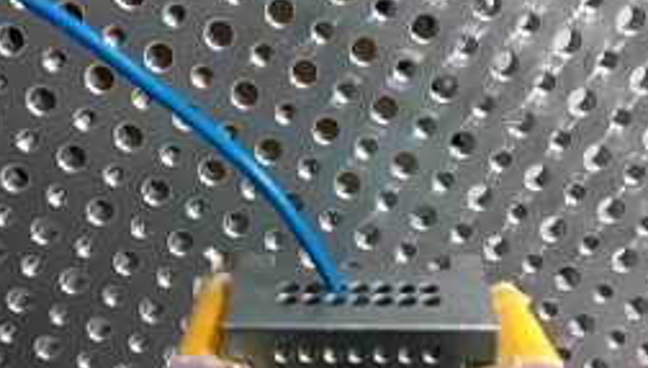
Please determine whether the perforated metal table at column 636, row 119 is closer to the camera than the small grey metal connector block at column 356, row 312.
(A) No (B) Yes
A
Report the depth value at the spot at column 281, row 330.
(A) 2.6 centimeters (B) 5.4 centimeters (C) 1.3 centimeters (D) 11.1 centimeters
D
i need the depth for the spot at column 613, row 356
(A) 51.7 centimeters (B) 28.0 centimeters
B
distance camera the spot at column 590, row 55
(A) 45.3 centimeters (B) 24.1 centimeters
B
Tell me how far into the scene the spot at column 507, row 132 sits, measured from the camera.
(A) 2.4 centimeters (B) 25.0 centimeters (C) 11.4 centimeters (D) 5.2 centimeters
B
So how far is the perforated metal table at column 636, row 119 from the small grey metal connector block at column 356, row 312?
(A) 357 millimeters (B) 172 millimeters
B
